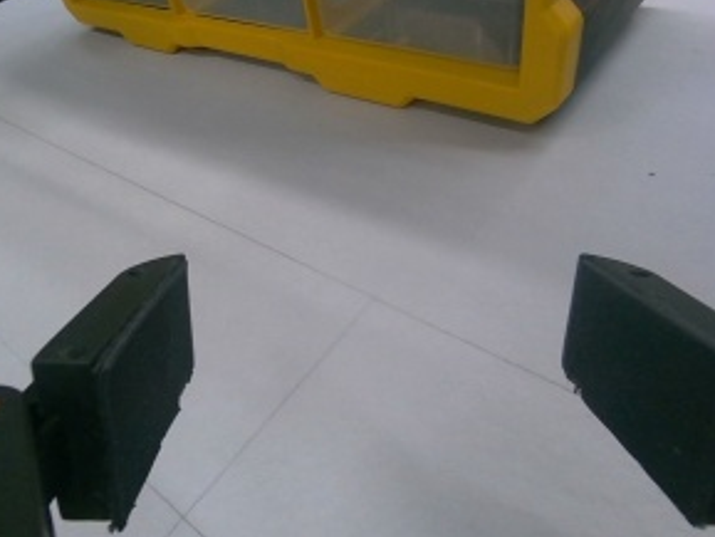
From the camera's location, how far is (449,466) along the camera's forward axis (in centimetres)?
15.2

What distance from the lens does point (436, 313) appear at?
0.618ft

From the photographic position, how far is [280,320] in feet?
0.643

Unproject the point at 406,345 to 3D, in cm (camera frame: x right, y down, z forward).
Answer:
(1.6, 2.6, 18.1)

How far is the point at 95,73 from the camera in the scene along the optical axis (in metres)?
0.366

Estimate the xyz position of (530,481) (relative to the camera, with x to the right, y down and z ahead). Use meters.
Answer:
(0.046, 0.057, 0.147)

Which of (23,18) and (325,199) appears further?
(23,18)

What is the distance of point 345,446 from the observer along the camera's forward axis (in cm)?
16.0

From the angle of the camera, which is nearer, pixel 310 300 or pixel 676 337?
pixel 676 337

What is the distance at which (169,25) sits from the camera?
0.347 m

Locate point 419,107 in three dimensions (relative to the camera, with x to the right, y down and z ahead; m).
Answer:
(0.031, -0.082, 0.273)

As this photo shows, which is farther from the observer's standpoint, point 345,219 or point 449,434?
point 345,219

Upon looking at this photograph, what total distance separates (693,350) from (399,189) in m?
0.169

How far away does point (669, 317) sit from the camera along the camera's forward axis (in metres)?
0.079

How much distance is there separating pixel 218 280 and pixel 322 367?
6.2 centimetres

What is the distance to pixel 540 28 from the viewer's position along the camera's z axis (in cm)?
20.4

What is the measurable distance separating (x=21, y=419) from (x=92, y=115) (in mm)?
316

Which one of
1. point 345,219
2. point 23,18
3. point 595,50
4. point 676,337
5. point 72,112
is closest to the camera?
point 676,337

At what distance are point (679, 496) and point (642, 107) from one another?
21.7 cm

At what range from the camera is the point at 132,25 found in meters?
0.373

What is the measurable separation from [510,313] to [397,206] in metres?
0.069

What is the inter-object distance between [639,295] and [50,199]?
0.910 feet

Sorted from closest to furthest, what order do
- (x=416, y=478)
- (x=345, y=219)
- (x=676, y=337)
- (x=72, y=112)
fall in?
1. (x=676, y=337)
2. (x=416, y=478)
3. (x=345, y=219)
4. (x=72, y=112)
